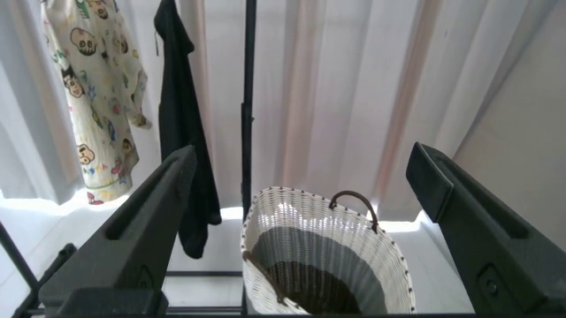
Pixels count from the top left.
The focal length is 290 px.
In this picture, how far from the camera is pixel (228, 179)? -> 1252 mm.
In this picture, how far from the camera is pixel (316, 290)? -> 976 mm.
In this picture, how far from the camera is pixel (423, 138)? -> 1119 mm.
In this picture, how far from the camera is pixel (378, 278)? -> 780 mm.
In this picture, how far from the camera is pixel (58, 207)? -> 1280 mm.
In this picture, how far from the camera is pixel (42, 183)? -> 1238 mm.
